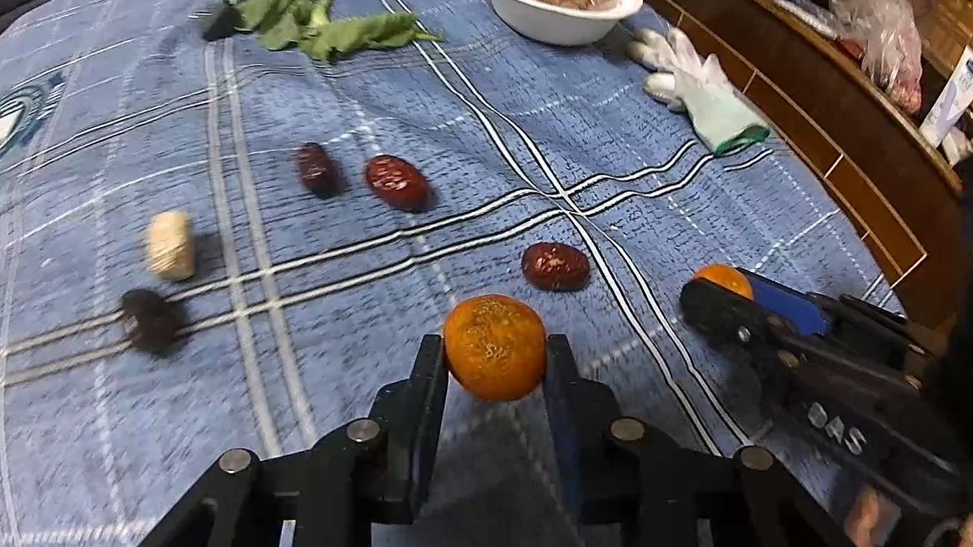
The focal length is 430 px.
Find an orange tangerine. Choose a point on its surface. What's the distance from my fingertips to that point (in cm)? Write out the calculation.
Where the fingertips would meet: pixel (494, 347), depth ≈ 13.1 cm
Orange tangerine: pixel (494, 357), depth ≈ 10.9 cm
Ahead = object depth - fingertip depth = 10.9 - 13.1 = -2.2 cm
Right of the fingertips ≈ 0.0 cm
Down from the fingertips ≈ -0.3 cm
Straight-line distance = √(ahead² + right² + down²) = √((-2.2)² + 0.0² + (-0.3)²) = 2.2 cm
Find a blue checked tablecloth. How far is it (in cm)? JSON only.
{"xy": [358, 129], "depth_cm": 21.4}
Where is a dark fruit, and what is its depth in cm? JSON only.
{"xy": [148, 319], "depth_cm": 11.7}
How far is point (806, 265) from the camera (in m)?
0.237
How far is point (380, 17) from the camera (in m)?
0.277
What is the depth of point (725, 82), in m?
0.328
